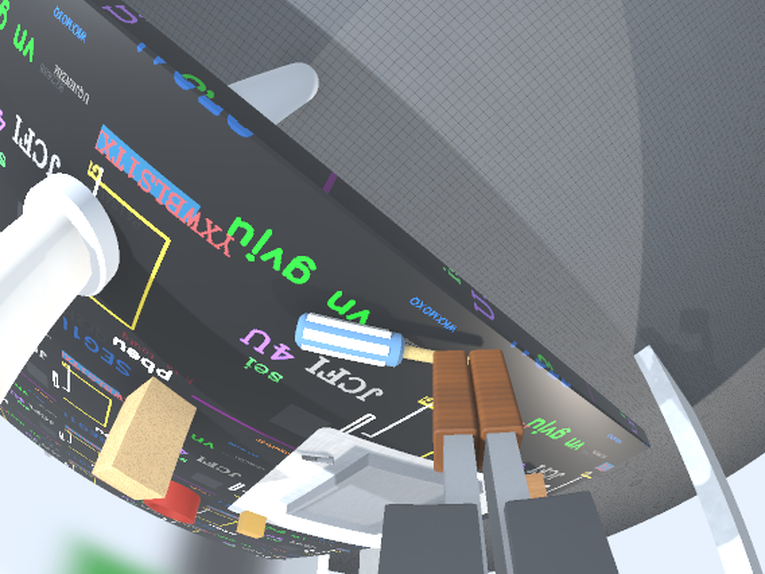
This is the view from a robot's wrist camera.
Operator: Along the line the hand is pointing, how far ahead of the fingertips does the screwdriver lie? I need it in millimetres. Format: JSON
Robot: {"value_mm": 92}
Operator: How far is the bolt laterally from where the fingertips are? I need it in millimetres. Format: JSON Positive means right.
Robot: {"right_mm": -125}
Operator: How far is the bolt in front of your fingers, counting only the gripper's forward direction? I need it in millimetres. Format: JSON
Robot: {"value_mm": 150}
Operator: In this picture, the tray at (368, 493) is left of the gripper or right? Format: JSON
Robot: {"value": "left"}
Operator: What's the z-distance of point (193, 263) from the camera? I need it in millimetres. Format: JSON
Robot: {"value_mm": 202}
